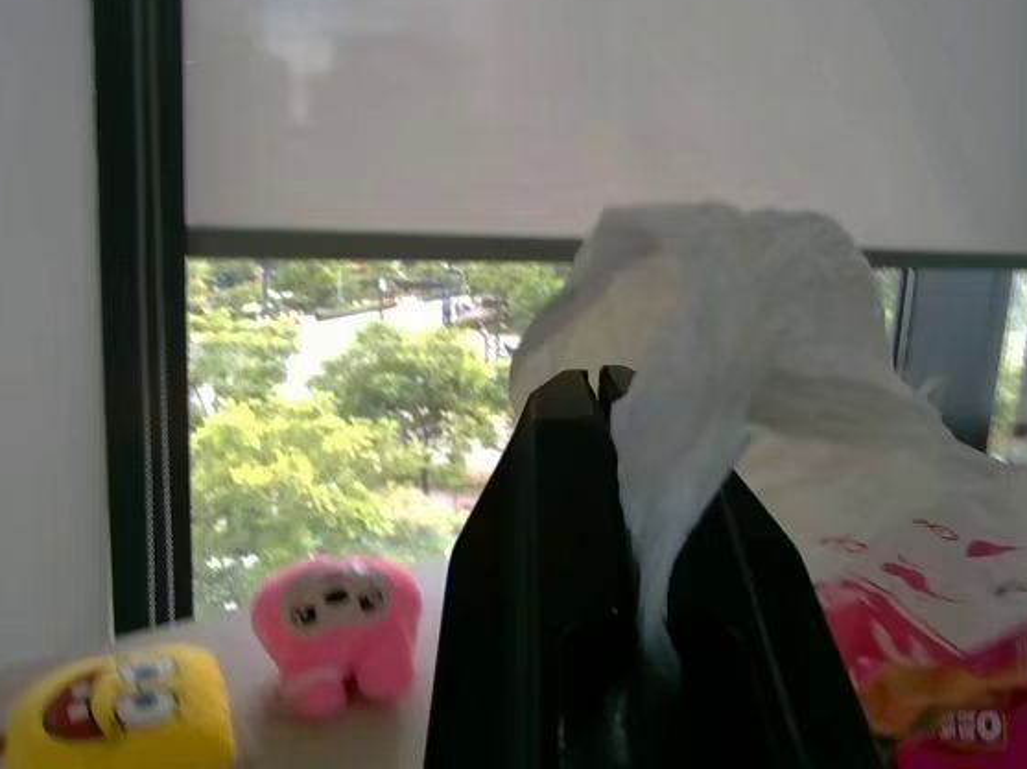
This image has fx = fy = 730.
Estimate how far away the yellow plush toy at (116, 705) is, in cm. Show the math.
True span ≈ 9.1 cm
Edge pixels: (15, 705), (229, 705)
Span in the image = 229 - 15 = 214 px
Distance from the camera = focal length * true span / span in the image = 730 * 9.1 / 214 = 31.0 cm
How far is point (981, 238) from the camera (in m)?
0.978
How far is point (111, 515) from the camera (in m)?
0.596
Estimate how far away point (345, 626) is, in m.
0.386
